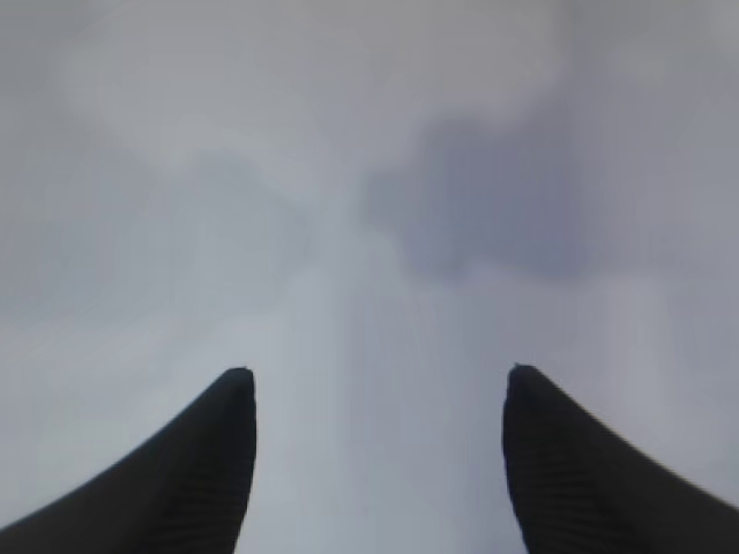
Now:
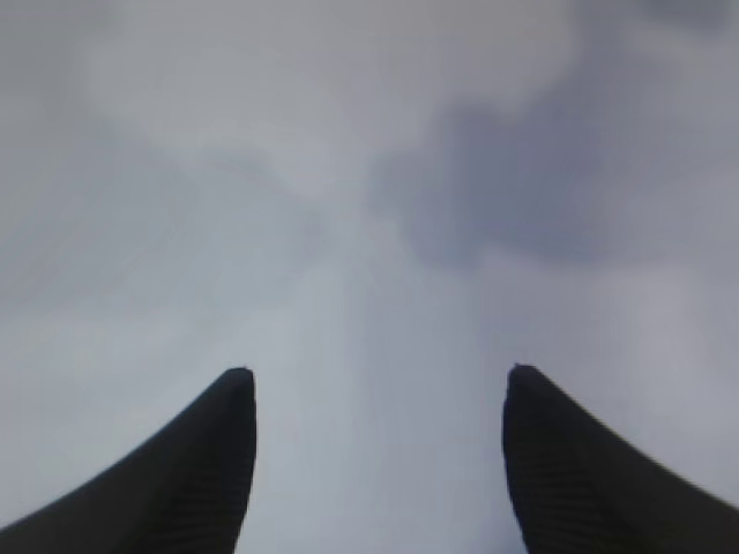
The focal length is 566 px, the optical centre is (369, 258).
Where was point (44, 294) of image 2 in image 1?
[23, 309]
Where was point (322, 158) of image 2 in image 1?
[306, 177]
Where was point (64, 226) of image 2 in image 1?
[45, 241]
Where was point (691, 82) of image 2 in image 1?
[665, 109]
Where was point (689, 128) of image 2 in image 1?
[664, 153]
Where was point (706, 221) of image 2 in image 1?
[679, 243]
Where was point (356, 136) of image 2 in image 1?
[340, 156]
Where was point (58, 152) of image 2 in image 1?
[41, 167]
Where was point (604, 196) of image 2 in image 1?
[581, 218]
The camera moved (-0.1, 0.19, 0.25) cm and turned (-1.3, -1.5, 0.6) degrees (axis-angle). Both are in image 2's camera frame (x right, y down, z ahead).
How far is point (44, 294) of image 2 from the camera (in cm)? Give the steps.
In image 1: (23, 309)
Lens distortion: small
Corrected for the turn = (23, 309) rotated by (1.3, 1.5, -0.6) degrees = (44, 299)
Parallax in y = 299 - 294 = 5 px, too small to triangulate
Depth by eye ≈ 23.4 cm
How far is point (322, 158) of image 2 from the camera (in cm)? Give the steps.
In image 1: (306, 177)
Lens distortion: small
Corrected for the turn = (306, 177) rotated by (1.3, 1.5, -0.6) degrees = (320, 165)
Parallax in y = 165 - 158 = 7 px, too small to triangulate
Depth by eye ≈ 22.8 cm
